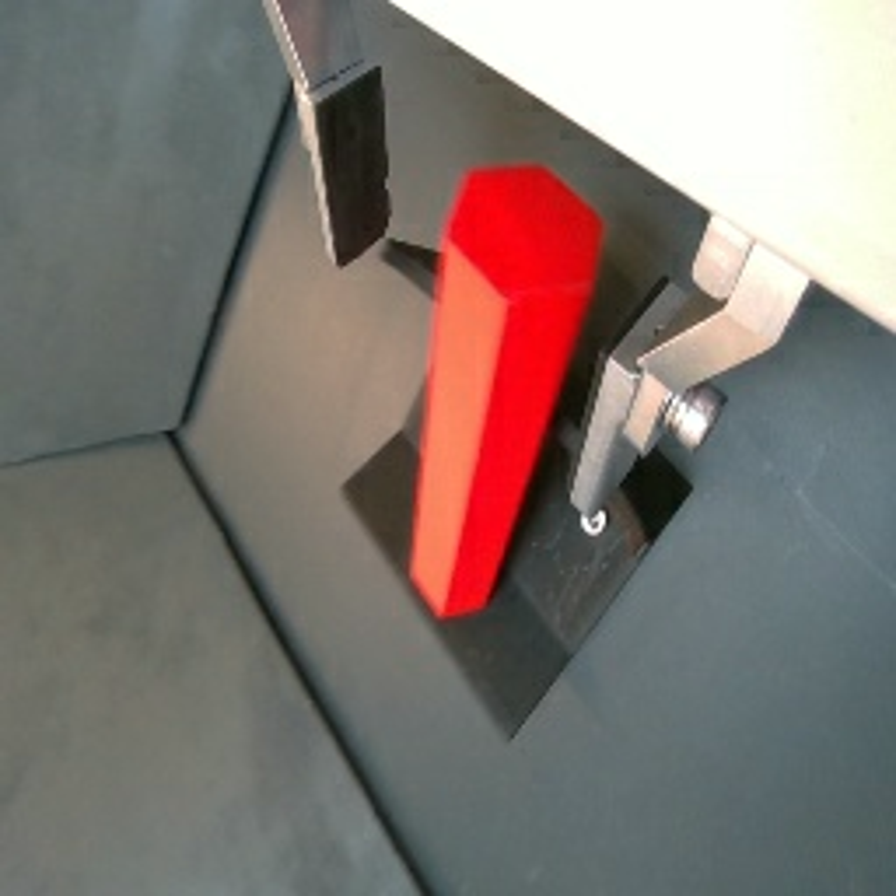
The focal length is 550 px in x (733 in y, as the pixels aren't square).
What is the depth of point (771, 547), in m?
0.205
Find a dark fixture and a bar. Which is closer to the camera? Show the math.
Dark fixture: at (526, 603), depth ~ 25.4 cm
Bar: at (495, 386), depth ~ 14.3 cm
Compare the depths: 14.3 < 25.4
Closer: bar
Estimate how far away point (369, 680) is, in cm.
32.5
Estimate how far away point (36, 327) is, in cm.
36.4
